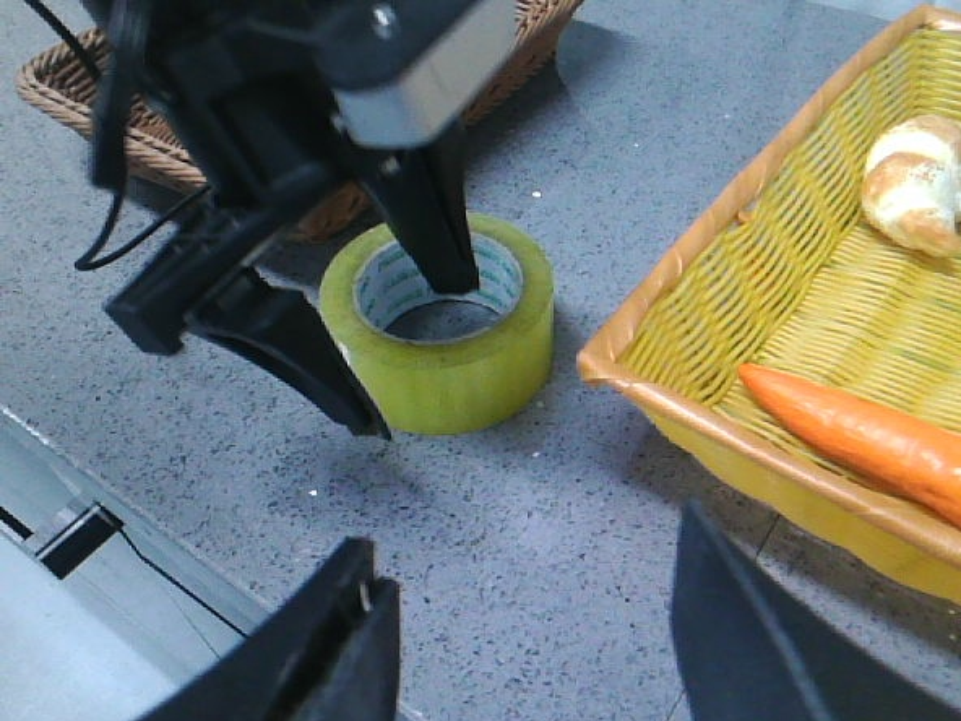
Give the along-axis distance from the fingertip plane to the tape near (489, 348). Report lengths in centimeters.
23.5 centimeters
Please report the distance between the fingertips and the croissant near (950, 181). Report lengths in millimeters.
400 millimeters
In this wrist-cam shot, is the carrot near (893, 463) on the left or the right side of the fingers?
right
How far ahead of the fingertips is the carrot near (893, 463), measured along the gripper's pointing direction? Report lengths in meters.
0.184 meters
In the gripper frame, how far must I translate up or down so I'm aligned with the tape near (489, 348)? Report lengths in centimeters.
down by 4.3 centimeters
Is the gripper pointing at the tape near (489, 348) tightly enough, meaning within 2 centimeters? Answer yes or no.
no
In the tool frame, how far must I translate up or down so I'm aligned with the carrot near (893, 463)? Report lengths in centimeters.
down by 7.3 centimeters
